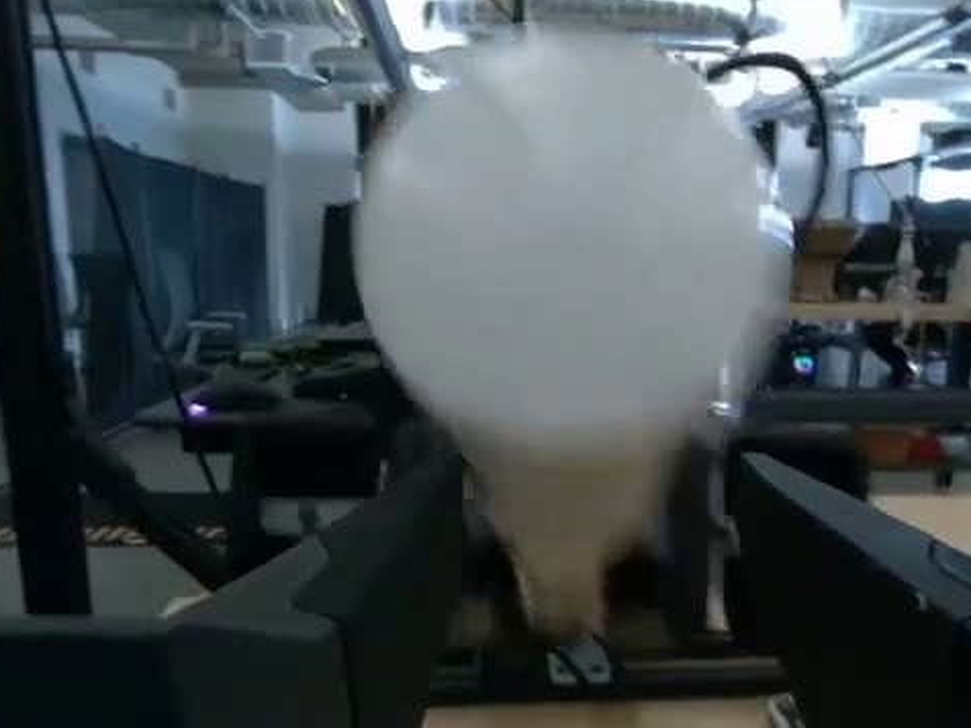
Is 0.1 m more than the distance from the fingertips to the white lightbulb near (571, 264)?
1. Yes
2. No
1
